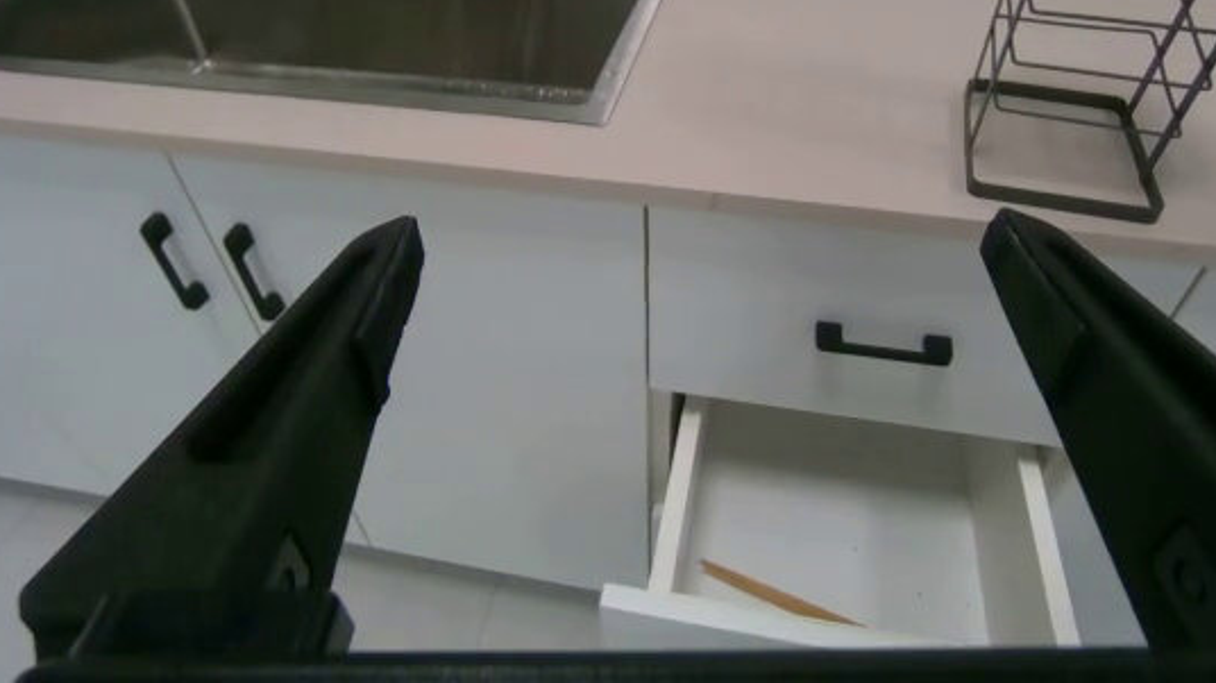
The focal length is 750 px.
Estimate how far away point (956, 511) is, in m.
0.756
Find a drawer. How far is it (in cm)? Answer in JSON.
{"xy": [881, 516], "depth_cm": 75.3}
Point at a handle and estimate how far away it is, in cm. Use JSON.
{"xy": [938, 346], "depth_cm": 55.1}
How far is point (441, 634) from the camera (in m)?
0.979
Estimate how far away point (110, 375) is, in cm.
79.5
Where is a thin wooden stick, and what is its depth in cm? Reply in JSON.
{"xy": [736, 579], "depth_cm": 70.7}
